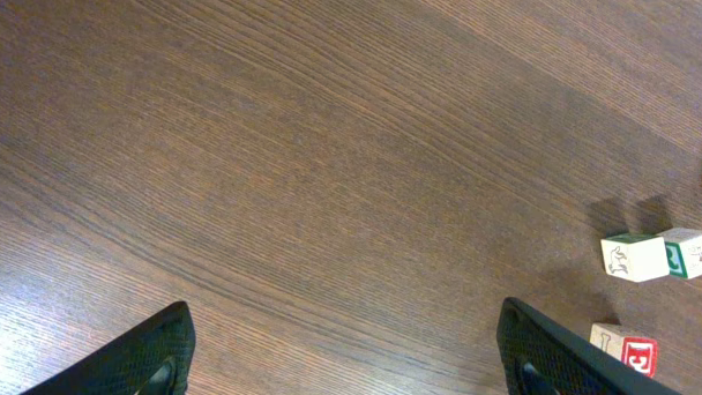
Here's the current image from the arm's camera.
**Question:** I'm trying to aim at the red-faced cube at (x=618, y=341) — tell me the sideways and up/down shift. Answer in m.
**Answer:** 0.210 meters to the right and 0.162 meters down

**Question:** you're the gripper. is the butterfly cube at (x=633, y=251) less than 0.55 meters from your fingertips? (yes/no)
**Answer:** yes

**Question:** Suppose you drive the end effector forward by 0.18 meters. Would you still come up short of the red-faced cube at (x=618, y=341)? (yes/no)
**Answer:** no

